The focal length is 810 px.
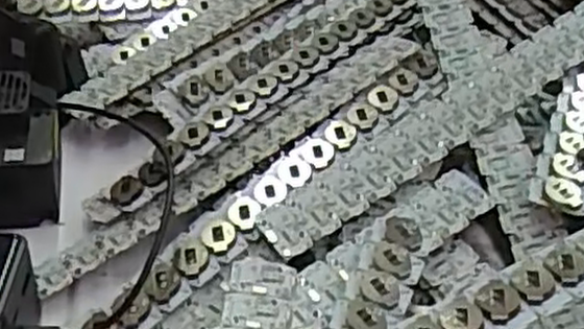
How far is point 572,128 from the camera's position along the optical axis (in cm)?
42.6

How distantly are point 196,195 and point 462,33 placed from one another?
0.186m

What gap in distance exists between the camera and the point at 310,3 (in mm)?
548

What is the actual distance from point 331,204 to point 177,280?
0.277 feet

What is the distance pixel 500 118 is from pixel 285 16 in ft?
0.569

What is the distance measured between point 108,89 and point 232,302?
18.6cm

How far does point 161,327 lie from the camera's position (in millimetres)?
377

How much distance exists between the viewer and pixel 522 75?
1.474ft

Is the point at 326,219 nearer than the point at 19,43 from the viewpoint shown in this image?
Yes

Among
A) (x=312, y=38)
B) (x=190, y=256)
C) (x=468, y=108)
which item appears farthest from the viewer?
(x=312, y=38)

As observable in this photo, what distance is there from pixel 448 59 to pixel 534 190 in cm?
10.5

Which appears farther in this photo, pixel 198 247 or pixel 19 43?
pixel 19 43

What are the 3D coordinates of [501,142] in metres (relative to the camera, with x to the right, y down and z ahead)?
(0.112, -0.012, 0.434)

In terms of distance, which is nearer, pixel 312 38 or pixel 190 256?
pixel 190 256

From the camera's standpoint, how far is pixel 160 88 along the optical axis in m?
0.494

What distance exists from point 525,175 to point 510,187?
0.034 feet

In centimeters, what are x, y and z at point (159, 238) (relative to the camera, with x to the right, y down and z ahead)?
(-6.7, 3.7, 41.1)

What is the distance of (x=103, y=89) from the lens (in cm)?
49.8

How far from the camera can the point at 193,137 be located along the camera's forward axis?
1.467 feet

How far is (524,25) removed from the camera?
0.517 meters

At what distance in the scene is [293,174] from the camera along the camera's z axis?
0.425 metres

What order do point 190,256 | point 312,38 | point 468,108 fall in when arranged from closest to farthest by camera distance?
point 190,256, point 468,108, point 312,38

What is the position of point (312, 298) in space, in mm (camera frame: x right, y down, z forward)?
(10, 62, 381)
